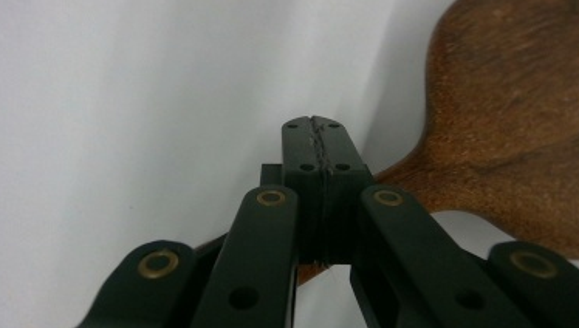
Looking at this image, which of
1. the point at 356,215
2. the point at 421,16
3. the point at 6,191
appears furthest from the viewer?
the point at 6,191

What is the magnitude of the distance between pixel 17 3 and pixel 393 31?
14.4cm

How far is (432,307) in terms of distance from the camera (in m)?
0.049

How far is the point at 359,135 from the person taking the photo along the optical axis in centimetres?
12.1

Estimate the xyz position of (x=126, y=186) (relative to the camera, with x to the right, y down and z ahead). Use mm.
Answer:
(-65, 9, 131)

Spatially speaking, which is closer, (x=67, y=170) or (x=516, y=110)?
(x=516, y=110)

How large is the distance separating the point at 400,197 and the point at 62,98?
0.428ft

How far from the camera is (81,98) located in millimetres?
129

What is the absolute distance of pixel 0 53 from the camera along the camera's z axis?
5.11 inches

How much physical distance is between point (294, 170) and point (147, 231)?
79 mm

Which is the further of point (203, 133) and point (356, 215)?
point (203, 133)

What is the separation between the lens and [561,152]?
0.319 feet

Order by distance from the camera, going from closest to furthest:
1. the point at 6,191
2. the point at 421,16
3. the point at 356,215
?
the point at 356,215 → the point at 421,16 → the point at 6,191

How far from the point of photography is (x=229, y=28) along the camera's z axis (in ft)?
0.397

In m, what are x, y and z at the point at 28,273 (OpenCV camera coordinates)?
(-0.110, 0.046, 0.139)

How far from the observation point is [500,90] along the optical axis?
0.318 ft

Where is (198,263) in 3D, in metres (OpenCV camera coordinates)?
(-0.017, 0.019, 0.064)

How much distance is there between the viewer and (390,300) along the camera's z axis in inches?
2.77

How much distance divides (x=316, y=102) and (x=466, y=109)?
0.159ft

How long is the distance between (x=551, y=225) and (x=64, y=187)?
0.567 feet

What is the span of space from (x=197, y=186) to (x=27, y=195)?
0.073 m

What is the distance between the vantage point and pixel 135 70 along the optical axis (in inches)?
4.95
